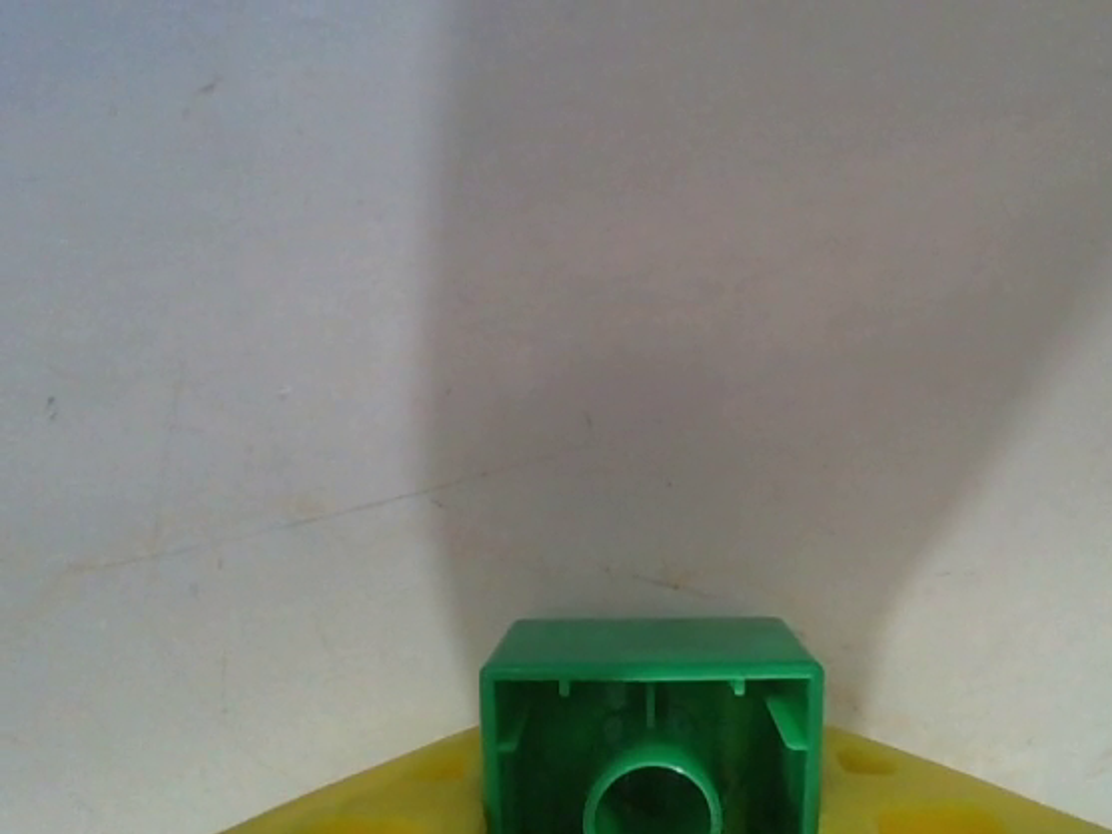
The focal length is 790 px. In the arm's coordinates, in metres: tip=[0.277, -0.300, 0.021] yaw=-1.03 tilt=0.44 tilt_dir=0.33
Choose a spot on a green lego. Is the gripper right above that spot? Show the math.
Green lego: pixel (653, 743)
Where the gripper would land: (653, 769)
Gap right in the image ≈ -0.002 m
Gap up in the image ≈ 0.009 m
Image right, in the arm's axes = (cos(yaw), sin(yaw)) = (cos(-1.03), sin(-1.03)) = (0.515, -0.857)
Image up, in the arm's axes = (-sin(yaw), cos(yaw)) = (0.857, 0.515)
Move = gap right × image right + gap up × image up = -0.002 × (0.515, -0.857) + 0.009 × (0.857, 0.515) = (0.007, 0.006) m
Goal = tip + move = (0.277, -0.300) + (0.007, 0.006) = (0.284, -0.294) m
Distance to move = √(0.007² + 0.006²) = 0.009 m
Lined up (within 0.02 m)? 0.009 < 0.02, so yes
